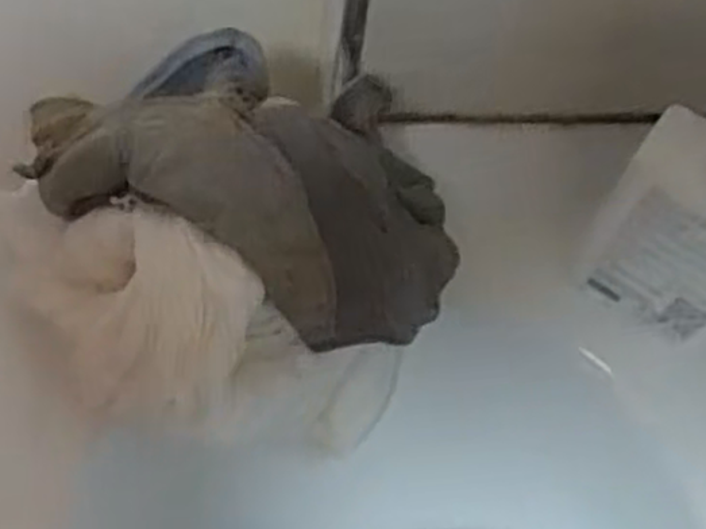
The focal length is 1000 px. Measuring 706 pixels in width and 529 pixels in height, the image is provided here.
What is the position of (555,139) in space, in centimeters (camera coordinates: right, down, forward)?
(11.3, -7.1, 57.4)

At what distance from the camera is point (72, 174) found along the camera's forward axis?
1.515 feet

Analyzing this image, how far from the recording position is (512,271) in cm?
58.8

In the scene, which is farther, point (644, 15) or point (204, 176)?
point (644, 15)

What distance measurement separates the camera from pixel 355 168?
47.3 centimetres

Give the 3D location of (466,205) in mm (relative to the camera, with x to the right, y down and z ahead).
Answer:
(64, -34, 584)

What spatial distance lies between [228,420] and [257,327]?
4.6cm

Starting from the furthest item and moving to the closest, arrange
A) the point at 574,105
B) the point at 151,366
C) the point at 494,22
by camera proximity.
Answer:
1. the point at 574,105
2. the point at 494,22
3. the point at 151,366

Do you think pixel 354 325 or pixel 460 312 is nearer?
pixel 354 325

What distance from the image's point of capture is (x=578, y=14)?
1.616ft

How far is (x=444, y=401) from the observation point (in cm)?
60.2

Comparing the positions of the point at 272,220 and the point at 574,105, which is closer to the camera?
the point at 272,220

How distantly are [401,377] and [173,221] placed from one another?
8.32 inches

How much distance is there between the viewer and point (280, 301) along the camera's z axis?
46.1 cm

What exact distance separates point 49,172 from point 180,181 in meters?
0.069

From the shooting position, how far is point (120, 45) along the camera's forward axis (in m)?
0.628

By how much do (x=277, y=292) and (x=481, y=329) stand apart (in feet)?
0.583

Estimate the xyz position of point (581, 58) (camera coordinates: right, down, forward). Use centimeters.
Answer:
(11.7, -10.7, 52.7)

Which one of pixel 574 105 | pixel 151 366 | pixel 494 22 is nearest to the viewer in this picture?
pixel 151 366

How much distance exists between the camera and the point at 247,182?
1.475 ft

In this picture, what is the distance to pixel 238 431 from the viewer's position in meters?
0.493

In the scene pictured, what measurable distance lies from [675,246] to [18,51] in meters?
0.424

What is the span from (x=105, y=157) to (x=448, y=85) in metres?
0.193
